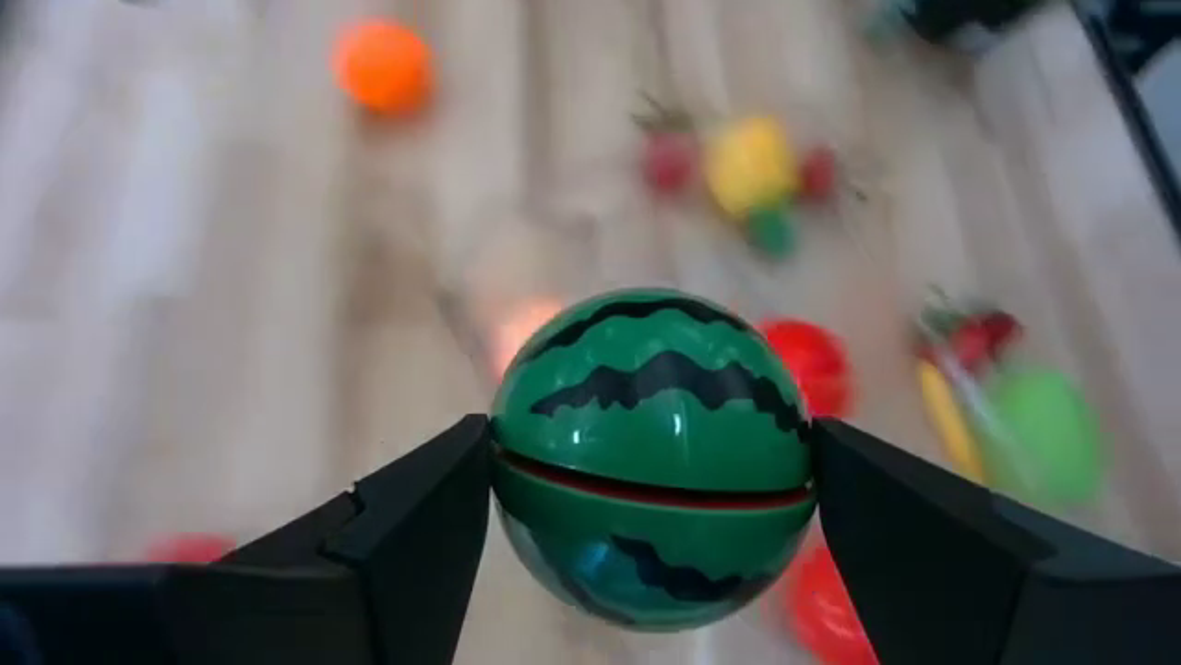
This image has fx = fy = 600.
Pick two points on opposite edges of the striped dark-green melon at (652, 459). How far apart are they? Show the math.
True size ≈ 5.1 cm
Opposite edges: (494, 474), (808, 446)
Apparent size = √((808 − 494)² + (474 − 446)²) = 315 px
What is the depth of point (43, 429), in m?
0.275
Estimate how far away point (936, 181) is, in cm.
37.1
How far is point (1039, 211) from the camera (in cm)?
36.9
